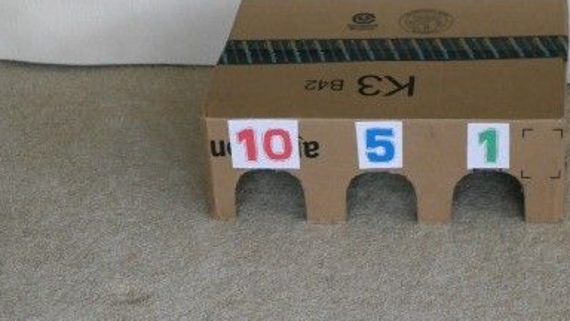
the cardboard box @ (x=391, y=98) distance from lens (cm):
236.9
